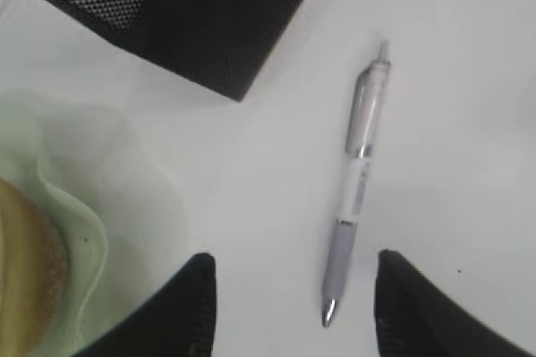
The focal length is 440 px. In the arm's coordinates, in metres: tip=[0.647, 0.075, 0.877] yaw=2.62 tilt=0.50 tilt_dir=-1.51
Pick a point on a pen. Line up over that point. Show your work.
Pen: pixel (353, 182)
Spot straight below the gripper: (353, 241)
Gap right in the image ≈ 0.001 m
Gap up in the image ≈ 0.030 m
Image right, in the arm's axes = (cos(yaw), sin(yaw)) = (cos(2.62), sin(2.62)) = (-0.867, 0.498)
Image up, in the arm's axes = (-sin(yaw), cos(yaw)) = (-0.498, -0.867)
Move = gap right · image right + gap up · image up = 0.001 · (-0.867, 0.498) + 0.030 · (-0.498, -0.867) = (-0.016, -0.026) m
New position = tip + move = (0.647, 0.075) + (-0.016, -0.026) = (0.631, 0.049) m
Length of the move = √((-0.016)² + (-0.026)²) = 0.031 m
Already lined up (within 0.02 m)? 0.031 ≥ 0.02, so no
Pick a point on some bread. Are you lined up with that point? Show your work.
Bread: pixel (27, 289)
Spot straight below the gripper: (353, 241)
Gap right in the image ≈ -0.162 m
Gap up in the image ≈ -0.026 m
Image right, in the arm's axes = (cos(yaw), sin(yaw)) = (cos(2.62), sin(2.62)) = (-0.867, 0.498)
Image up, in the arm's axes = (-sin(yaw), cos(yaw)) = (-0.498, -0.867)
Move = gap right · image right + gap up · image up = -0.162 · (-0.867, 0.498) + (-0.026) · (-0.498, -0.867) = (0.153, -0.058) m
New position = tip + move = (0.647, 0.075) + (0.153, -0.058) = (0.800, 0.017) m
Length of the move = √(0.153² + (-0.058)²) = 0.164 m
Lined up (within 0.02 m)? 0.164 ≥ 0.02, so no
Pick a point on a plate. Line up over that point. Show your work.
Plate: pixel (134, 210)
Spot straight below the gripper: (353, 241)
Gap right in the image ≈ -0.132 m
Gap up in the image ≈ 0.012 m
Image right, in the arm's axes = (cos(yaw), sin(yaw)) = (cos(2.62), sin(2.62)) = (-0.867, 0.498)
Image up, in the arm's axes = (-sin(yaw), cos(yaw)) = (-0.498, -0.867)
Move = gap right · image right + gap up · image up = -0.132 · (-0.867, 0.498) + 0.012 · (-0.498, -0.867) = (0.108, -0.076) m
New position = tip + move = (0.647, 0.075) + (0.108, -0.076) = (0.755, -0.001) m
Length of the move = √(0.108² + (-0.076)²) = 0.132 m
Already lined up (within 0.02 m)? 0.132 ≥ 0.02, so no
